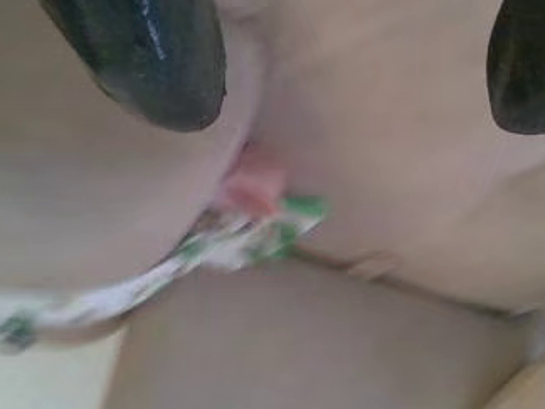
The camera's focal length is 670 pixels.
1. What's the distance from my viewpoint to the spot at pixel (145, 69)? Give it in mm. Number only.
76
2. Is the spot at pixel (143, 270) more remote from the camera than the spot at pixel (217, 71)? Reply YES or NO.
YES
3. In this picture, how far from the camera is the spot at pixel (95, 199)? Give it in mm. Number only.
454
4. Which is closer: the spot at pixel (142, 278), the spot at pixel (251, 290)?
spot at pixel (142, 278)
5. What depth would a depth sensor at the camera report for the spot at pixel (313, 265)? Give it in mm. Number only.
931
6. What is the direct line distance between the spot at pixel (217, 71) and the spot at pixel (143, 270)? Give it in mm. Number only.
609
